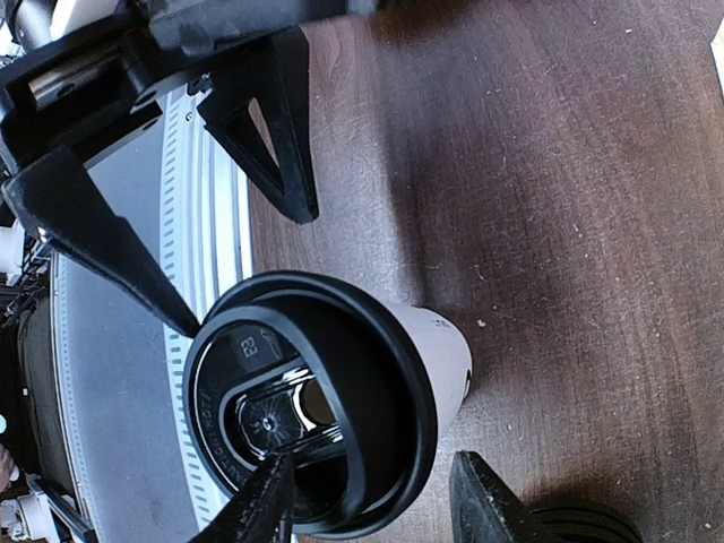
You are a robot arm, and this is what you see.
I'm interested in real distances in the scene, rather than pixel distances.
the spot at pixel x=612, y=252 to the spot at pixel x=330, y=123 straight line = 195 mm
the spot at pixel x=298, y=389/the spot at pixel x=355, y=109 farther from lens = the spot at pixel x=355, y=109
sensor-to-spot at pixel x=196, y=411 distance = 109 mm
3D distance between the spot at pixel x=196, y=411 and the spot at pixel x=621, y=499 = 205 mm
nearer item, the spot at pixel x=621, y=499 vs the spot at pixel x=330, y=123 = the spot at pixel x=621, y=499
